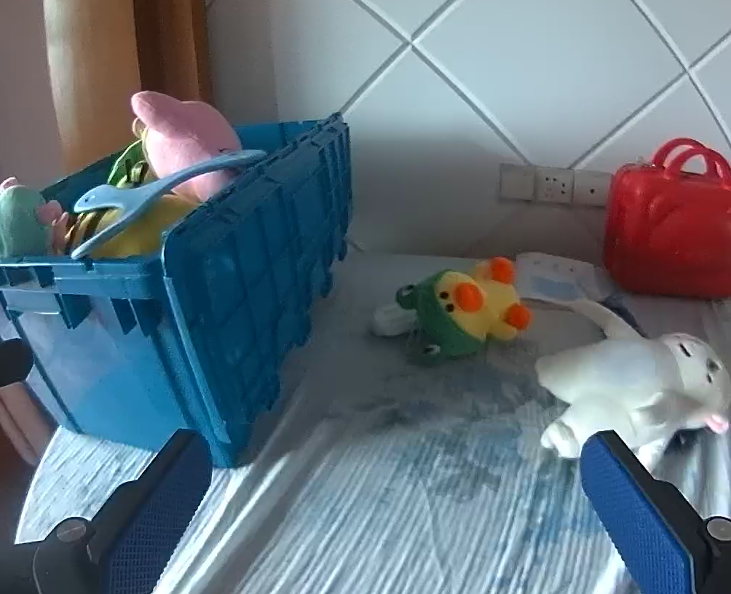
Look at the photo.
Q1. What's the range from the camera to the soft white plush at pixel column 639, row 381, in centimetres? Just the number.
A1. 42.6

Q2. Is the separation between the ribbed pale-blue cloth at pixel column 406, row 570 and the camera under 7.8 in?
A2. Nope

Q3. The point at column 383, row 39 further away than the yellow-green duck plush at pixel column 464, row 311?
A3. Yep

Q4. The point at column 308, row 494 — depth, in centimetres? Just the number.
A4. 46.5

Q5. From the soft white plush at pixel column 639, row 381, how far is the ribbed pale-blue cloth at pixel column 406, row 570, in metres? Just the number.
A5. 0.322

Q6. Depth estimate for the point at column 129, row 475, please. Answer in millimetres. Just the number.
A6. 486

